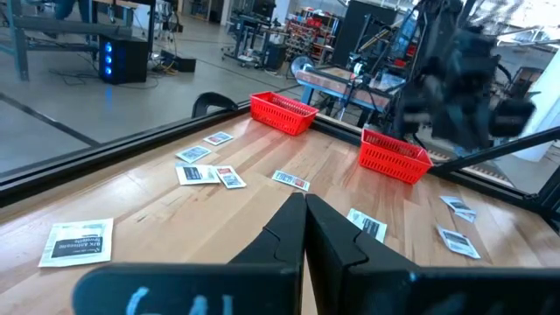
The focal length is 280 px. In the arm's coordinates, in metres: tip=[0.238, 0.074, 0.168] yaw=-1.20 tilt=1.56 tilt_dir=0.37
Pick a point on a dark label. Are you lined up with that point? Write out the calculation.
Dark label: pixel (88, 245)
Going straight down, the gripper lands: below the image
Offset right in the image ≈ -0.157 m
Offset up in the image ≈ 0.119 m
Image right, in the arm's axes = (cos(yaw), sin(yaw)) = (cos(-1.20), sin(-1.20)) = (0.362, -0.932)
Image up, in the arm's axes = (-sin(yaw), cos(yaw)) = (0.932, 0.362)
Move = offset right × image right + offset up × image up = -0.157 × (0.362, -0.932) + 0.119 × (0.932, 0.362) = (0.054, 0.189) m
Target = tip + move = (0.238, 0.074) + (0.054, 0.189) = (0.292, 0.263) m
Distance to move = √(0.054² + 0.189²) = 0.197 m
Lined up (within 0.02 m)? 0.197 ≥ 0.02, so no
